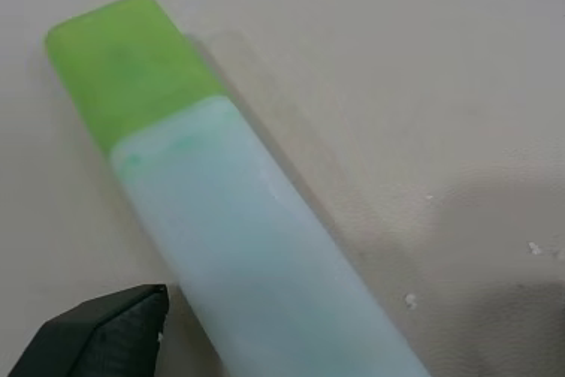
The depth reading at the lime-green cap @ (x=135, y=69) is 10.6 centimetres.
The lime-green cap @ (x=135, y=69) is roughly 2.4 centimetres across.
